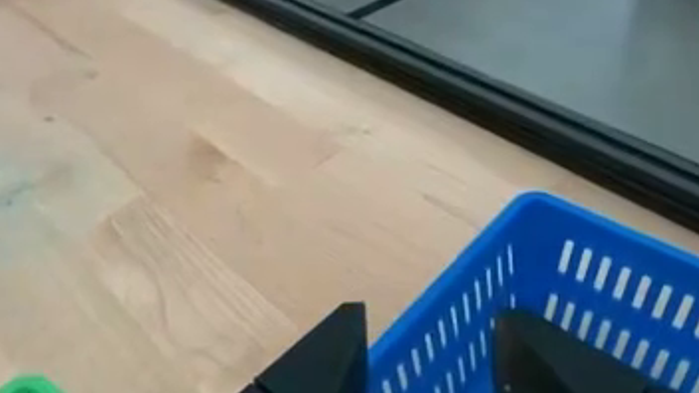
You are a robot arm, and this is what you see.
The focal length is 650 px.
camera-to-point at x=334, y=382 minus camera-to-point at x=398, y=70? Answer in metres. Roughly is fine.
Around -0.32 m

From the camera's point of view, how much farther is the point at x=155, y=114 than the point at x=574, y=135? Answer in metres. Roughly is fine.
Around 0.08 m

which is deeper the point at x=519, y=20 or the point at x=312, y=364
The point at x=519, y=20

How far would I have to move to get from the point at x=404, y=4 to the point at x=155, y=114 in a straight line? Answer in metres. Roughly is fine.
Around 2.16 m

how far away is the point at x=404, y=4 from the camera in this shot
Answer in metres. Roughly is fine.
Around 2.43 m

